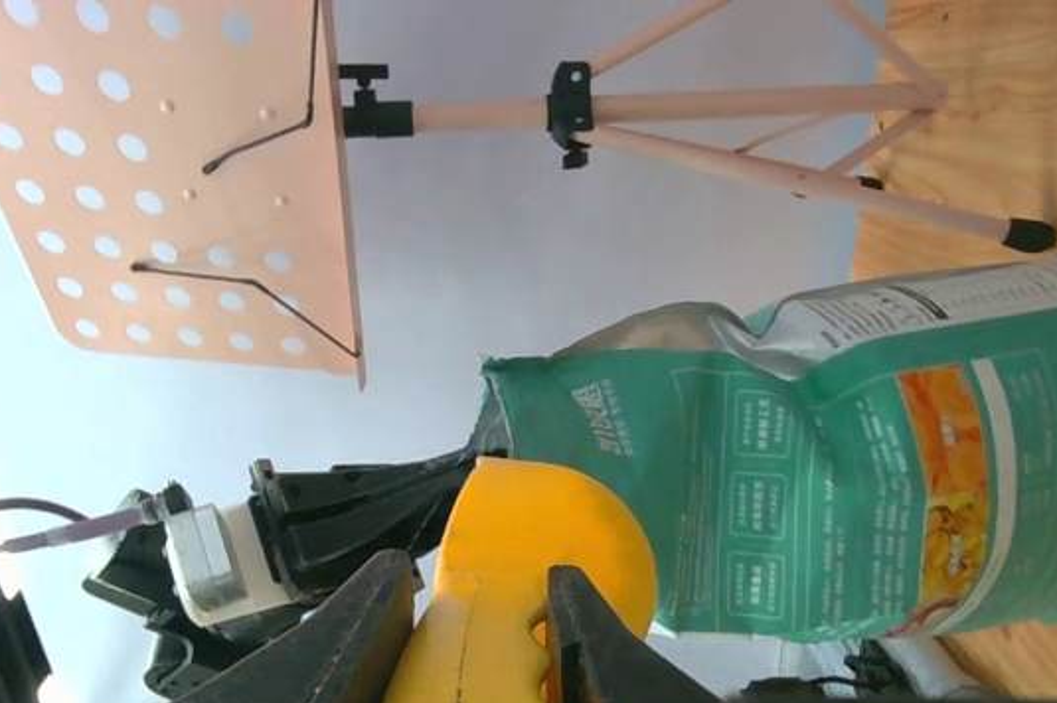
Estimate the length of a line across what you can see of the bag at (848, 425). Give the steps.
Real size ≈ 17.7 cm
Endpoints: (845, 286), (855, 637)
Apparent size = √((855 - 845)² + (637 - 286)²) = 351 px
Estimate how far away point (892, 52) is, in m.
0.609
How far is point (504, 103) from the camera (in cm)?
59.2
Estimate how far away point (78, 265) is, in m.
0.654
